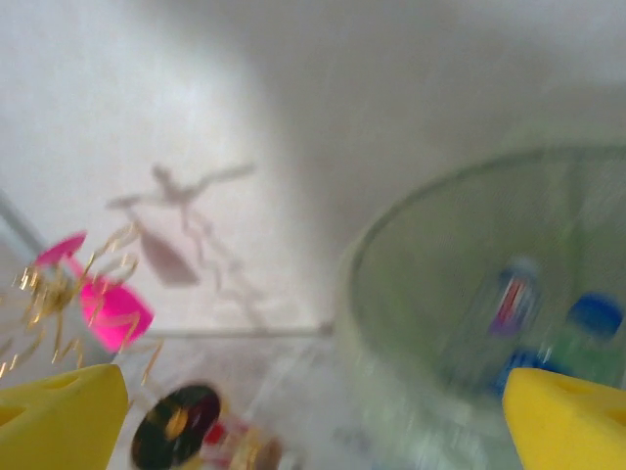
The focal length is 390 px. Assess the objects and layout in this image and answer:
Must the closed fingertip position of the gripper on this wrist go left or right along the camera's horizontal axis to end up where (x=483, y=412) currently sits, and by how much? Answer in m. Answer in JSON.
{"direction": "right", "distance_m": 0.074}

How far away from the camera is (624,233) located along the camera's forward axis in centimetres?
31.4

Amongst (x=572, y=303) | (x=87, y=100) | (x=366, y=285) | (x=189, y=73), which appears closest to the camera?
(x=366, y=285)

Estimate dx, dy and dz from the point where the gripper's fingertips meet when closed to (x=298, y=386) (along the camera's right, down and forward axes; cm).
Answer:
(-2.2, 18.8, 48.8)

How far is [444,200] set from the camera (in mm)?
357

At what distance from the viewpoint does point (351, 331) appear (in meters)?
0.23

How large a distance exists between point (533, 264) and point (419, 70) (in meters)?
0.22

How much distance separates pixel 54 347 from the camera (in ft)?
2.58

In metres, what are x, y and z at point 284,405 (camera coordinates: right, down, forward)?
(-0.042, 0.245, 0.561)

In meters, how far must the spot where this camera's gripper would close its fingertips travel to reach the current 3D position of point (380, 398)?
0.12

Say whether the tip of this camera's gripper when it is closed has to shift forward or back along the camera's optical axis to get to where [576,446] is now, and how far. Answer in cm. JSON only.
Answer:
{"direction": "back", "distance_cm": 2.3}

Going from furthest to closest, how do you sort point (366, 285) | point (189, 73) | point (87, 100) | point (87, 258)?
point (87, 258) → point (87, 100) → point (189, 73) → point (366, 285)

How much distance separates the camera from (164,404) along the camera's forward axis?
62.3 centimetres

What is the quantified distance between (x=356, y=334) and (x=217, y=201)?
37.5cm

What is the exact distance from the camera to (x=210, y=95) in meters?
0.44

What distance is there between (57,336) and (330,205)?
67.8 cm

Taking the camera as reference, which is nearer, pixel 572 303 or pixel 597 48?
pixel 597 48

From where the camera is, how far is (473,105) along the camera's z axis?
37.3 cm

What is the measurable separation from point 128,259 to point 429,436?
65.4 centimetres

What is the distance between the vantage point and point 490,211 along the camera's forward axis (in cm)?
36.3

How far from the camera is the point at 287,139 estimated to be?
1.482 ft

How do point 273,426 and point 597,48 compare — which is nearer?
point 597,48

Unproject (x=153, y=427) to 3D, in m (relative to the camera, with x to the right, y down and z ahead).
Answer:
(-0.248, 0.294, 0.593)

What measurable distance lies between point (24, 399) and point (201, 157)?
0.46 metres

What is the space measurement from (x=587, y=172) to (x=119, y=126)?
532 millimetres

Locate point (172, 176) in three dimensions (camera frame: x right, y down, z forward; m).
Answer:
(-0.197, -0.086, 0.540)

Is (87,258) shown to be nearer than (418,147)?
No
